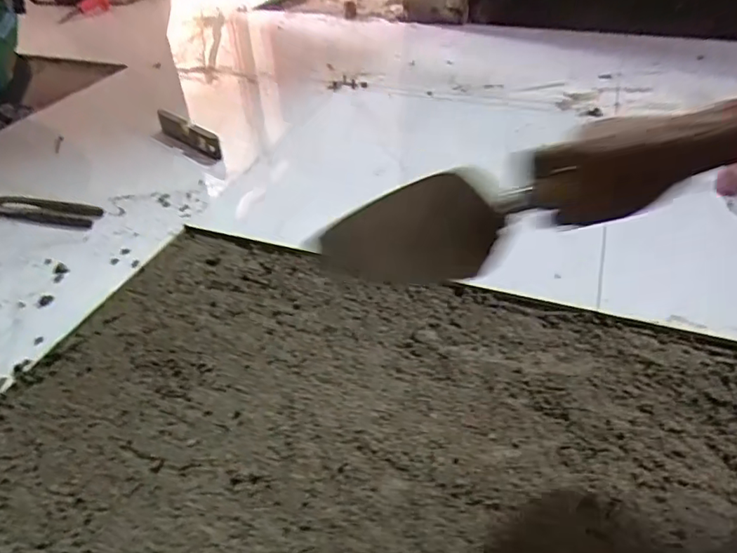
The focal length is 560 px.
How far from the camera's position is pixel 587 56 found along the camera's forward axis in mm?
1356

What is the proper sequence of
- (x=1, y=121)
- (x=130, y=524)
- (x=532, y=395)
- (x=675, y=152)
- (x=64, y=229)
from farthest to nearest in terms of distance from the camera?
1. (x=1, y=121)
2. (x=64, y=229)
3. (x=532, y=395)
4. (x=130, y=524)
5. (x=675, y=152)

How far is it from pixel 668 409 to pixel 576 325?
0.136 m

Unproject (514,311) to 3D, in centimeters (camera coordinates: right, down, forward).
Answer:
(18.3, 4.3, 69.6)

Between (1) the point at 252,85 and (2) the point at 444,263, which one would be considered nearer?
(2) the point at 444,263

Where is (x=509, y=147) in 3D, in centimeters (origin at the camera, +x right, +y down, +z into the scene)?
(35.2, -32.1, 137.8)

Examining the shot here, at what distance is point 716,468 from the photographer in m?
0.525

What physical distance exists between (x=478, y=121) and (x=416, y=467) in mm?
945

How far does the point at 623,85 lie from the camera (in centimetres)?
119.0

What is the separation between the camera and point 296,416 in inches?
22.78

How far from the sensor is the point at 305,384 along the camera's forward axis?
612 millimetres

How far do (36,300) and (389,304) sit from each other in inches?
18.34

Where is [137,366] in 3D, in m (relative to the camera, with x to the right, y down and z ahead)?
(-0.269, 0.105, 0.645)

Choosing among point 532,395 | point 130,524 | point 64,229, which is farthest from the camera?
point 64,229

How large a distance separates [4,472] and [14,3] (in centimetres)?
102.1

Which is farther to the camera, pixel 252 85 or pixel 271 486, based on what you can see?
pixel 252 85

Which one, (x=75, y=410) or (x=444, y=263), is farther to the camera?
(x=75, y=410)

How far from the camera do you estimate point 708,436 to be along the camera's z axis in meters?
0.552

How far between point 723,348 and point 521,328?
0.735ft

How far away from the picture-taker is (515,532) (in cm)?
48.5

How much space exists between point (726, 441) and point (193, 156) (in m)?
0.948

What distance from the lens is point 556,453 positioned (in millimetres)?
540

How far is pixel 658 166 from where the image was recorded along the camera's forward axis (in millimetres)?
423
